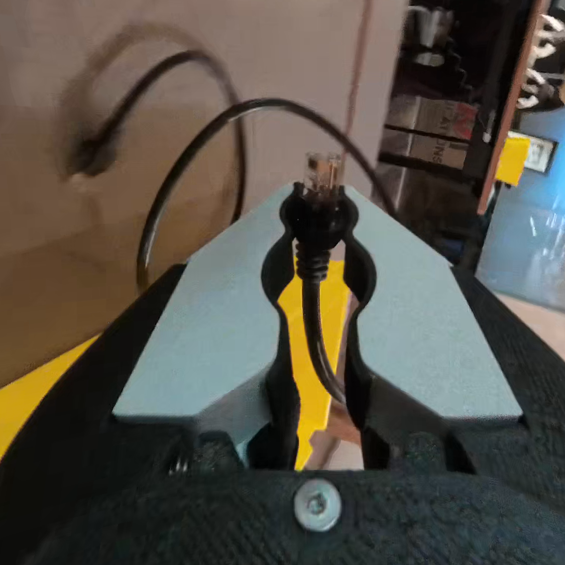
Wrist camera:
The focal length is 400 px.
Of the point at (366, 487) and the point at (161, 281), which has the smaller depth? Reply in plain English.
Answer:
Should be the point at (366, 487).
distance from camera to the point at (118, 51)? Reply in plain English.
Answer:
I'd estimate 21.5cm.
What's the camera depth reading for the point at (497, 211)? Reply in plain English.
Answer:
The depth is 359.9cm.
